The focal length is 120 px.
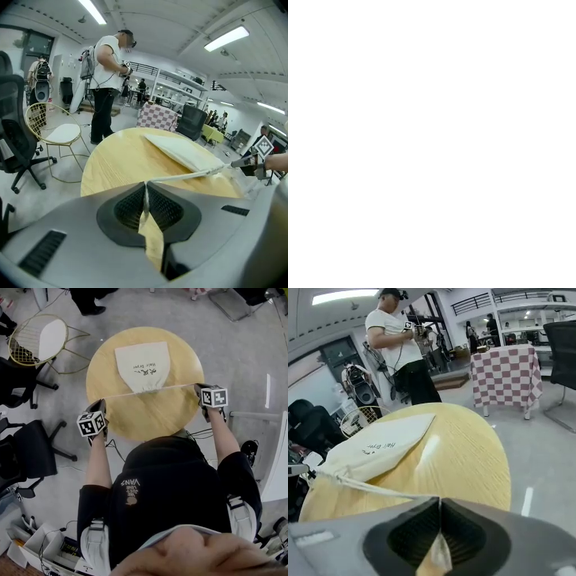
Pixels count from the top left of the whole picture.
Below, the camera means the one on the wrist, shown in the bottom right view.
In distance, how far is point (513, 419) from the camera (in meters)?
1.293

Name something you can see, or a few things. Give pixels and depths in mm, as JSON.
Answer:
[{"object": "checkered table", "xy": [502, 374], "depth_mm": 1045}]

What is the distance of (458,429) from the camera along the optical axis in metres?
0.254

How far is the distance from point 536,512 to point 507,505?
868 millimetres

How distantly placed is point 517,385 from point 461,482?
131.7 cm

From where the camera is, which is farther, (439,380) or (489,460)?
(439,380)

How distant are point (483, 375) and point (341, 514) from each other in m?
1.464

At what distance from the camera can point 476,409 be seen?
1.778 m

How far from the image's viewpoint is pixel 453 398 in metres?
2.478

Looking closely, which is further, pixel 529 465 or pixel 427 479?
pixel 529 465

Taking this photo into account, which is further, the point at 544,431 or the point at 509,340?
the point at 509,340

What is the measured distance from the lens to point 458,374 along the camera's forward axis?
3200mm

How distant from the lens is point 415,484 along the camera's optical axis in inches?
7.21

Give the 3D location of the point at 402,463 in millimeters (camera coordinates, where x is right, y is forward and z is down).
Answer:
(-60, 233, 64)

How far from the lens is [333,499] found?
0.217 m

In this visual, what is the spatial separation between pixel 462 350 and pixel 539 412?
6089mm

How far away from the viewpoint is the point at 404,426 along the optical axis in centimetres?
33.8

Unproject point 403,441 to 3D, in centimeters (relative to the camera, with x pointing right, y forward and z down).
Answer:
(-6.7, 28.0, 2.1)
